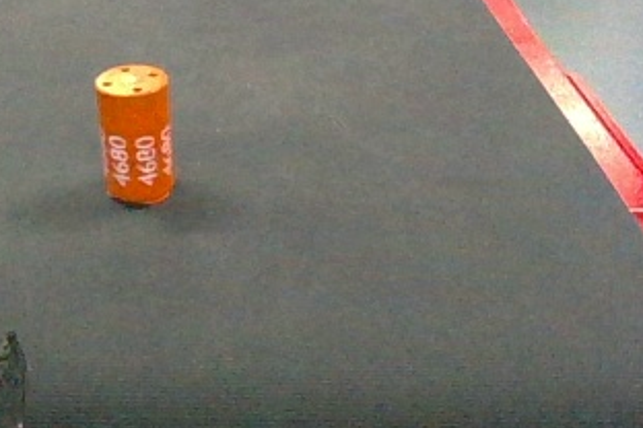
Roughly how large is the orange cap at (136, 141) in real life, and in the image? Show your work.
Actual size: about 8.9 cm
Endpoints: (130, 64), (141, 203)
Size in pixels = sqrt((141 - 130)^2 + (203 - 64)^2) = 139 px
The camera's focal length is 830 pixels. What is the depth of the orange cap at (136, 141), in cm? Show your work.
Distance from the camera = focal length * actual size / size in pixels = 830 * 8.9 / 139 = 53.1 cm
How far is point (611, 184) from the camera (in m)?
0.569
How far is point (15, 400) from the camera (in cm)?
10.3
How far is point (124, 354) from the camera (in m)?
0.422
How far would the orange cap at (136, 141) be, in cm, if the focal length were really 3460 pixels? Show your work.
Distance from the camera = focal length * actual size / size in pixels = 3460 * 8.9 / 139 = 221.5 cm
